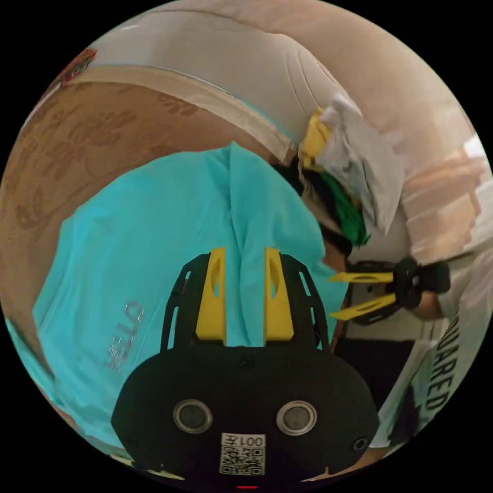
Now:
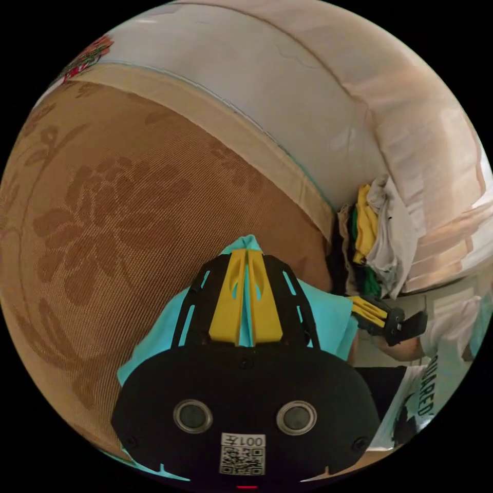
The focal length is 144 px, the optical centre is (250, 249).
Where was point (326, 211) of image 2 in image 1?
[282, 140]
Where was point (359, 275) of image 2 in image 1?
[327, 189]
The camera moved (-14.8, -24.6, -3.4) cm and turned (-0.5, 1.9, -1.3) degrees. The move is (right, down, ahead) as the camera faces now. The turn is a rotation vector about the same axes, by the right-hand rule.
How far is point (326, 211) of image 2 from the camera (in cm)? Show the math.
Match in image 1: (282, 140)
Lens distortion: too large to triangulate
Depth ≈ 43.6 cm
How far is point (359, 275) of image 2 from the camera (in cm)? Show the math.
Match in image 1: (327, 189)
Lens distortion: too large to triangulate
Depth ≈ 38.8 cm
